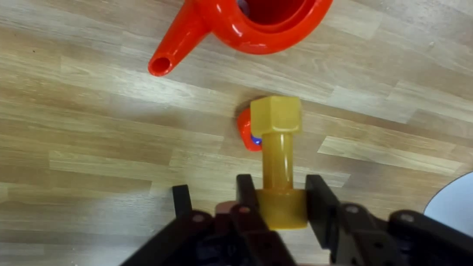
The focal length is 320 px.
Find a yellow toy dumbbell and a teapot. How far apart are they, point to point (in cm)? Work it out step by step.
Yellow toy dumbbell: pixel (277, 160), depth: about 16.1 cm
Teapot: pixel (245, 37), depth: about 21.1 cm
Offset across the image: about 8.3 cm
Depth offset = 21.1 - 16.1 = 5.0 cm
Total distance = sqrt(offset across the image^2 + depth offset^2) = sqrt(8.3^2 + 5.0^2) = 9.7 cm
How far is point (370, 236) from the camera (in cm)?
10.2
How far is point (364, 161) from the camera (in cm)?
42.8
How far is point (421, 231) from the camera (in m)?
0.11
